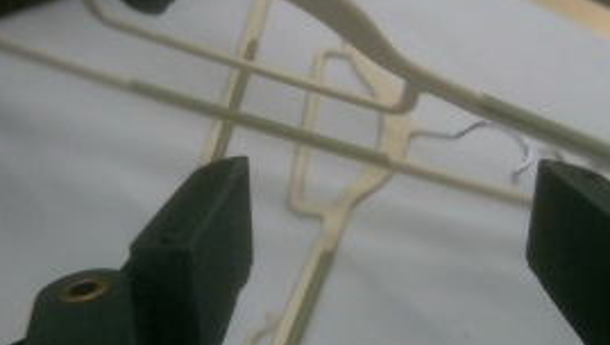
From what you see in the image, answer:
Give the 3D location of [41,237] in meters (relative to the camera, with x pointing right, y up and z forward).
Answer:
(-0.137, -0.034, 0.271)

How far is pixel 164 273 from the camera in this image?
0.070m

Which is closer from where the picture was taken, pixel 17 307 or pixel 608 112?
pixel 17 307

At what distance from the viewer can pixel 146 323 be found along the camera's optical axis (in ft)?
0.236

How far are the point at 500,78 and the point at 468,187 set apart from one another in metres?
0.117

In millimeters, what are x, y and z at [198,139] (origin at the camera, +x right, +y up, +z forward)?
(-66, 21, 318)

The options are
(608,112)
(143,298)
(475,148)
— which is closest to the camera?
(143,298)

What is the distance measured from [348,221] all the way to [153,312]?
215 millimetres

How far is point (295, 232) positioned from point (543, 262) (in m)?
0.190

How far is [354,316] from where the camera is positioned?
0.247 metres

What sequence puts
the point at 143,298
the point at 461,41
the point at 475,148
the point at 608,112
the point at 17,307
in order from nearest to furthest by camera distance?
the point at 143,298
the point at 17,307
the point at 475,148
the point at 608,112
the point at 461,41

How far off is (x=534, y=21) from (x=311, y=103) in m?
0.231

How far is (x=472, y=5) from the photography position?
0.431m

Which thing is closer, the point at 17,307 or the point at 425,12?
the point at 17,307

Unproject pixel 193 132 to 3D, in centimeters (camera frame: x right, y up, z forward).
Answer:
(-7.0, 2.6, 32.1)

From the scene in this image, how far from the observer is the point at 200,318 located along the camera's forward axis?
7.2 cm

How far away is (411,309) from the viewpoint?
0.249m

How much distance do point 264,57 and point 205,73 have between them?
0.046 m

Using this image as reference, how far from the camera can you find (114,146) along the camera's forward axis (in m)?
0.312

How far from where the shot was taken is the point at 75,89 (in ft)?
1.125

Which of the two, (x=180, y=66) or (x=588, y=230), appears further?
(x=180, y=66)

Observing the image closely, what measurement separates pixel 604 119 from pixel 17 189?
0.387 m

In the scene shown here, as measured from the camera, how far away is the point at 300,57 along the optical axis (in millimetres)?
375
